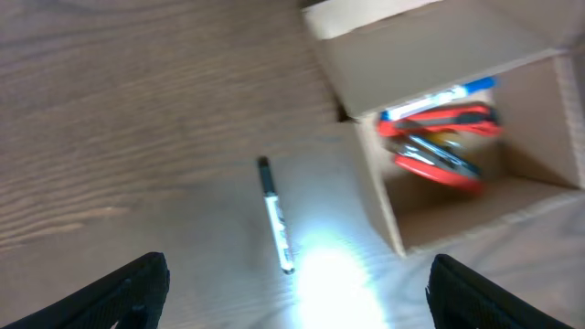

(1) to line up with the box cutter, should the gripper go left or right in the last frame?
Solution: right
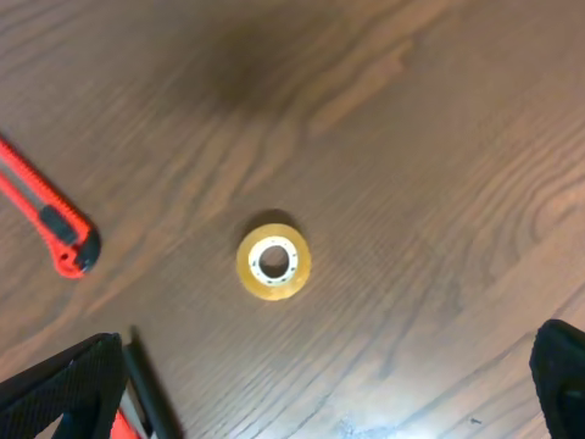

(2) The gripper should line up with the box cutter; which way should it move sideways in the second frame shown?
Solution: left
